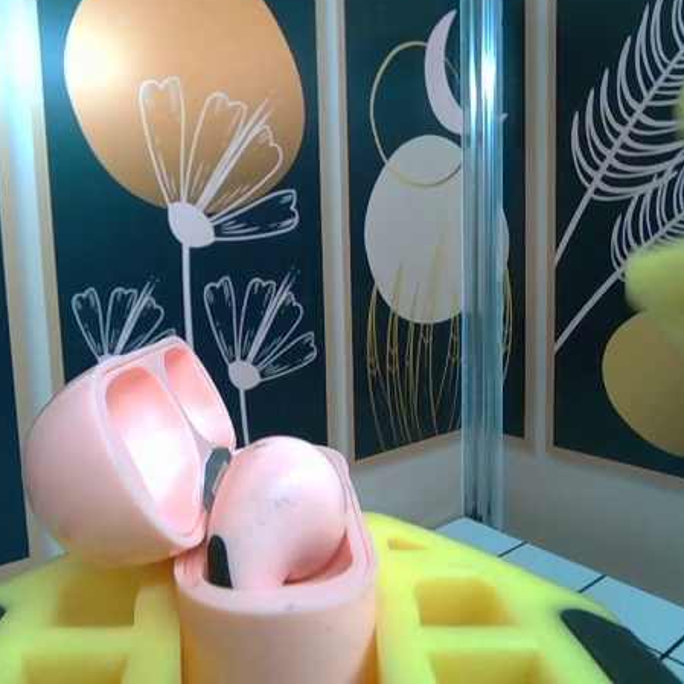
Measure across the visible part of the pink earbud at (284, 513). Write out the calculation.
Actual size ~ 1.6 cm
Edge pixels: (210, 513), (346, 513)
Apparent size = 346 - 210 = 136 px
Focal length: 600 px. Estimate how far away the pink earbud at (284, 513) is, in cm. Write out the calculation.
Distance from the camera = focal length * actual size / apparent size = 600 * 1.6 / 136 = 7.1 cm
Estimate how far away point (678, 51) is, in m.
0.641
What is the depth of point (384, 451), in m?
0.793
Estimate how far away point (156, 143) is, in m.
0.586
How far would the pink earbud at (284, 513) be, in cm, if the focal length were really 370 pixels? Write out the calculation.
Distance from the camera = focal length * actual size / apparent size = 370 * 1.6 / 136 = 4.4 cm
